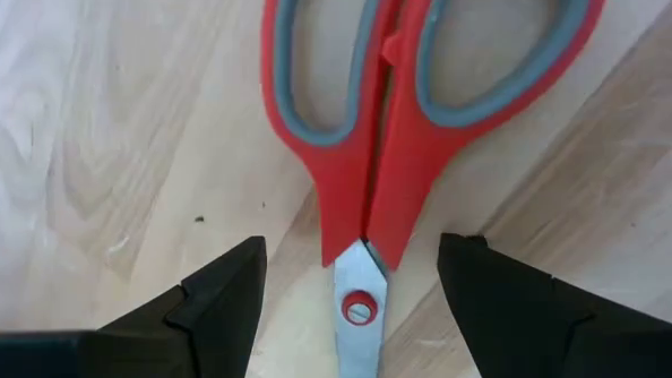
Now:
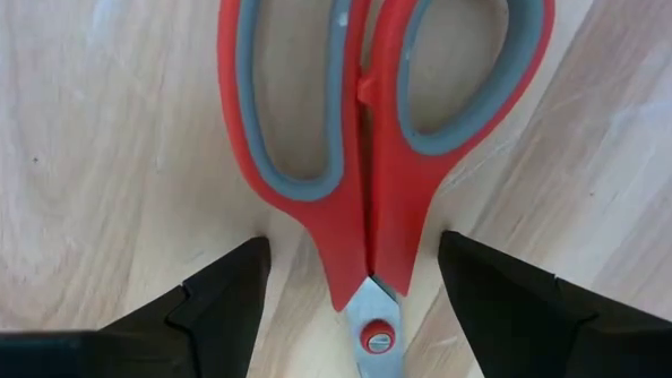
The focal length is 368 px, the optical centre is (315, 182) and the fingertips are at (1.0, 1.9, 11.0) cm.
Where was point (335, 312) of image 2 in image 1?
[323, 268]
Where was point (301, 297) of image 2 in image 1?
[299, 248]
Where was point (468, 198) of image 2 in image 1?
[483, 194]
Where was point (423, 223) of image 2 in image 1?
[425, 198]
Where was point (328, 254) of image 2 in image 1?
[327, 205]
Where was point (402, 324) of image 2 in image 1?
[387, 302]
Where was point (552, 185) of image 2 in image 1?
[587, 200]
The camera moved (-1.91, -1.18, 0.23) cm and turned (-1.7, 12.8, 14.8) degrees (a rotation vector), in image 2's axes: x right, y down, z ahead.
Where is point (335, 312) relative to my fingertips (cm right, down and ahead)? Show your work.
Same point in image 1: (323, 268)
Lens distortion: small
Corrected for the turn = (323, 268) rotated by (1.7, -12.8, -14.8) degrees = (262, 263)
Parallax in x = 262 − 335 = -73 px
Pixels from centre = 262 − 315 = -53 px
Depth = (focal length × move right − pixels from centre × move ahead) / parallax = (368 × (-1.91) − (-53) × 0.23) / (-73) = (-702.88 − (-12.19)) / (-73) = -690.69 / (-73) = 9.5 cm
Right of the camera = (x − centre x) × depth / focal length = (335 − 315) × 9.5 / 368 = 0.5 cm
Down from the camera = (y − centre y) × depth / focal length = (312 − 182) × 9.5 / 368 = 3.4 cm
Offset = (right, down, depth) − fingertips = (0.5, 3.4, 9.5) − (1.0, 1.9, 11.0) = (-0.5, 1.5, -1.5) cm
Is that point where the fingertips would close? yes
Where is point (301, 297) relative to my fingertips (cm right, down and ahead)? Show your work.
Same point in image 1: (299, 248)
Lens distortion: small
Corrected for the turn = (299, 248) rotated by (1.7, -12.8, -14.8) degrees = (232, 251)
Parallax in x = 232 − 301 = -69 px
Pixels from centre = 232 − 315 = -83 px
Depth = (focal length × move right − pixels from centre × move ahead) / parallax = (368 × (-1.91) − (-83) × 0.23) / (-69) = (-702.88 − (-19.09)) / (-69) = -683.79 / (-69) = 9.9 cm
Right of the camera = (x − centre x) × depth / focal length = (301 − 315) × 9.9 / 368 = -0.4 cm
Down from the camera = (y − centre y) × depth / focal length = (297 − 182) × 9.9 / 368 = 3.1 cm
Offset = (right, down, depth) − fingertips = (-0.4, 3.1, 9.9) − (1.0, 1.9, 11.0) = (-1.4, 1.2, -1.1) cm
Is that point where the fingertips would close? yes
